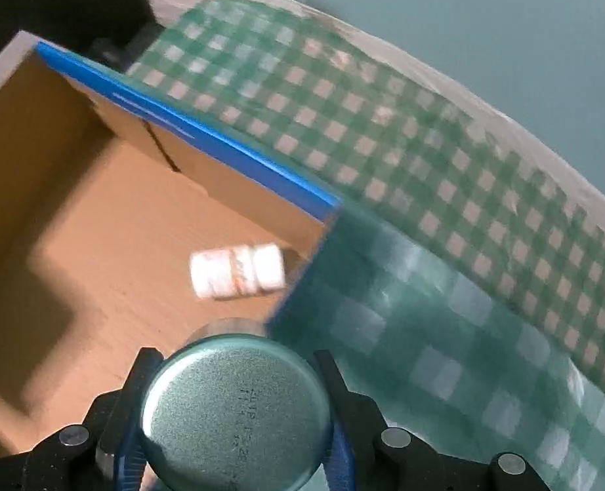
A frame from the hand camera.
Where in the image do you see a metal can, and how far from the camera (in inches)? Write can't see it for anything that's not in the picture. (233, 427), 3.1 inches
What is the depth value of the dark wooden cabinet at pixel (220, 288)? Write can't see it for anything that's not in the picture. can't see it
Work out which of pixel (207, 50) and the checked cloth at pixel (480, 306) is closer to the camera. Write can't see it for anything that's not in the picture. The checked cloth at pixel (480, 306).
